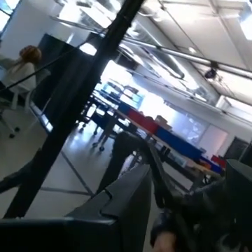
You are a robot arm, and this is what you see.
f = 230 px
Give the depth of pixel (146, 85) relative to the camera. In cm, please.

I'd estimate 509.7 cm.

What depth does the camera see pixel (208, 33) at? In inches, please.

Somewhere near 150.6 in.

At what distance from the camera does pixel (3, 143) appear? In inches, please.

About 121.8 in from the camera.

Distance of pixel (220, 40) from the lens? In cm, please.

The camera is 378.7 cm from pixel (220, 40).

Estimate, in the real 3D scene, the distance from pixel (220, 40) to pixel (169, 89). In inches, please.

They're about 62.0 in apart.

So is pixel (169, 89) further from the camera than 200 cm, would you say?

yes

